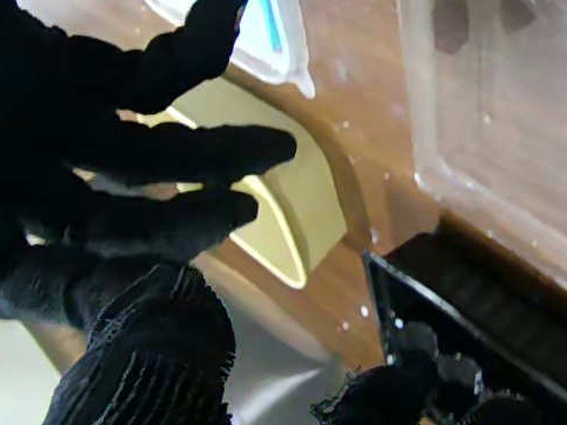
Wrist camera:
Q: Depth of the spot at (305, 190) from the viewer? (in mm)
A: 363
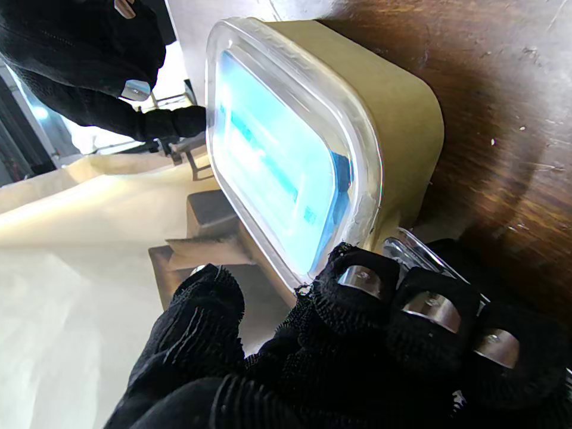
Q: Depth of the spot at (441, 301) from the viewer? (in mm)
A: 92
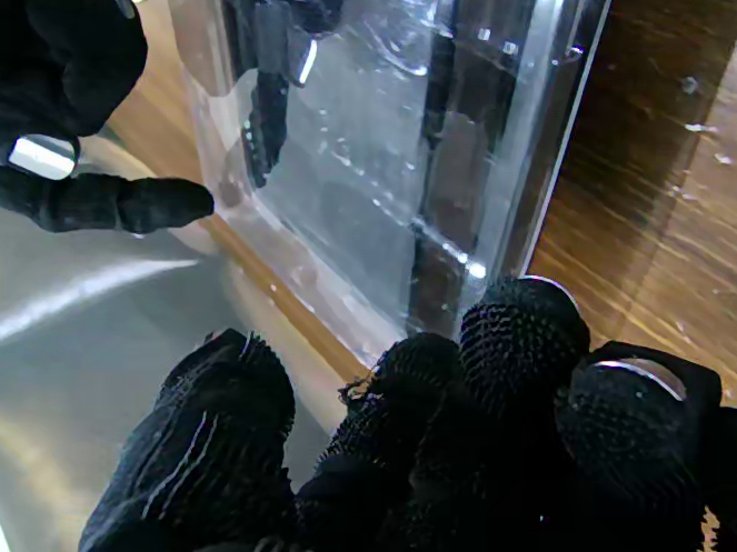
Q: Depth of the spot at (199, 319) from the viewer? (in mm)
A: 448
